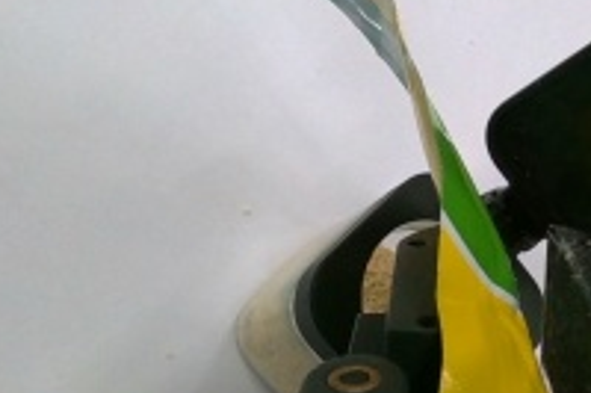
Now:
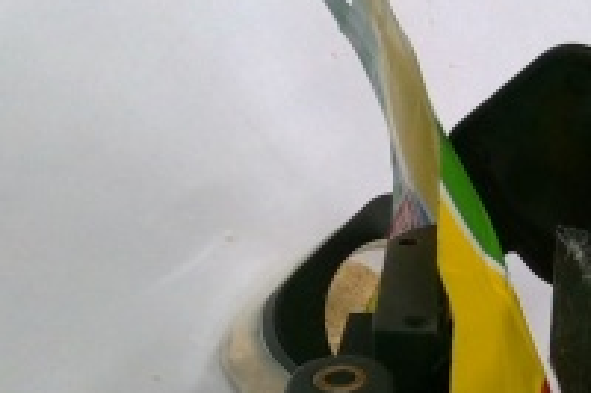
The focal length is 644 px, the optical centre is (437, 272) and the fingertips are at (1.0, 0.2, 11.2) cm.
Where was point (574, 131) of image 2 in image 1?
out of view
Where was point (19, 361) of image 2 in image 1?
[27, 334]
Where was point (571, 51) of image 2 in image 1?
out of view
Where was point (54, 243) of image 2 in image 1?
[65, 211]
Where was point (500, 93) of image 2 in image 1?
[553, 72]
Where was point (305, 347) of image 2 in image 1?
[339, 329]
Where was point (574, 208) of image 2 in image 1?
out of view
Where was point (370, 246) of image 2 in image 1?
[410, 226]
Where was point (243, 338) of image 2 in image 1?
[263, 316]
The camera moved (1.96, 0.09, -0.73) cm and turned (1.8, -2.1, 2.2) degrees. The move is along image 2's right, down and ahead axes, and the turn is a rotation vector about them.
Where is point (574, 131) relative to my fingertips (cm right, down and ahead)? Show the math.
Match in image 1: out of view, so can't triangulate
Depth ≈ 19.1 cm
Right of the camera = (x − centre x) × depth / focal length = (574 − 437) × 19.1 / 644 = 4.1 cm
Down from the camera = (y − centre y) × depth / focal length = (131 − 272) × 19.1 / 644 = -4.2 cm
Offset = (right, down, depth) − fingertips = (4.1, -4.2, 19.1) − (1.0, 0.2, 11.2) = (3.1, -4.4, 7.9) cm
Would the fingertips close on that exact spot? no
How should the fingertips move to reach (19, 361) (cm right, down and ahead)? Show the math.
Match in image 1: (27, 334)
Lens distortion: small
Corrected for the turn = (27, 334) rotated by (-1.8, 2.1, -2.2) degrees = (61, 368)
Disparity in x = 61 − 19 = 42 px
Pixels from centre = 61 − 437 = -376 px
Depth = (focal length × move right − pixels from centre × move ahead) / disparity = (644 × 1.96 − (-376) × (-0.73)) / 42 = (1262.24 − 274.48) / 42 = 987.76 / 42 = 23.5 cm
Right of the camera ≈ -15.4 cm
Down from the camera ≈ 3.3 cm
Offset = (right, down, depth) − fingertips = (-15.4, 3.3, 23.5) − (1.0, 0.2, 11.2) = (-16.4, 3.1, 12.3) cm
Would the fingertips close on that exact spot? no
